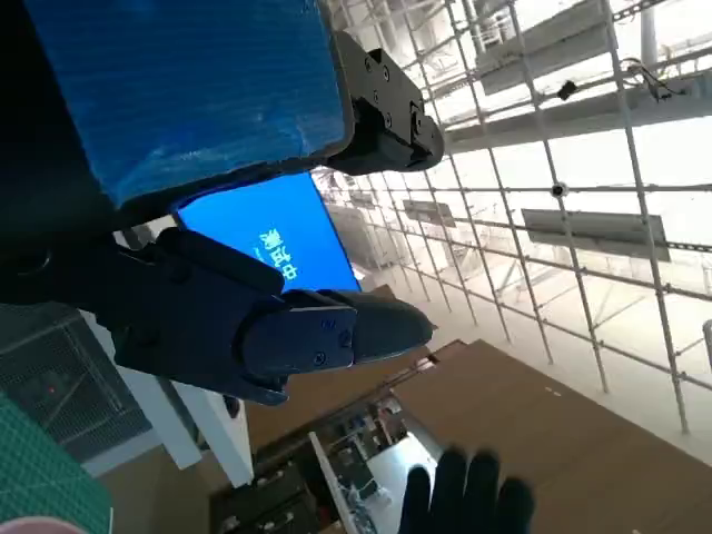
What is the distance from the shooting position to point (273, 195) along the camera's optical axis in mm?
1018

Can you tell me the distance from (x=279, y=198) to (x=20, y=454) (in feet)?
2.397

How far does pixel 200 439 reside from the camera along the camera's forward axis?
40.87 inches

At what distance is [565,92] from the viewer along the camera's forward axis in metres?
2.586

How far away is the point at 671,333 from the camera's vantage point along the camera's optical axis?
104.88 inches

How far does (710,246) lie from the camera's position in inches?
88.89

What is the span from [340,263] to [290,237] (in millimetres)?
150

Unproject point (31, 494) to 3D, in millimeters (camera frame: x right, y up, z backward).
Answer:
(-284, -198, -381)

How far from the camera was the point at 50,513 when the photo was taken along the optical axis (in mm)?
395

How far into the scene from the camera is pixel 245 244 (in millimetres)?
1024

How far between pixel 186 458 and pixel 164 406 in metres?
0.136

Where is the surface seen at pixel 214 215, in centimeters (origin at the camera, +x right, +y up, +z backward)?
(-31.5, 12.2, -97.9)

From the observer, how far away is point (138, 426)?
3.989 feet

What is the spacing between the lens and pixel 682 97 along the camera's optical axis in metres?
1.999

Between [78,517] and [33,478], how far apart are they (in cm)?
7.3

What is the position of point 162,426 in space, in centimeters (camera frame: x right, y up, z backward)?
(-43.8, -35.9, -99.1)
